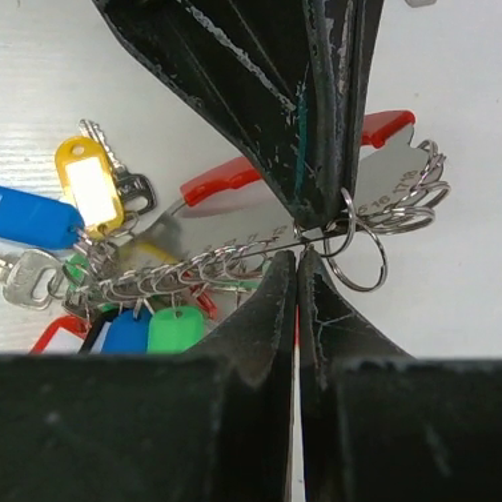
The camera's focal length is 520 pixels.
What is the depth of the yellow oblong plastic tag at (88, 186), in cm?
24.2
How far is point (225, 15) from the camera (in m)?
0.119
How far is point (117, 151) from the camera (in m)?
0.244
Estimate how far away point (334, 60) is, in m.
0.112
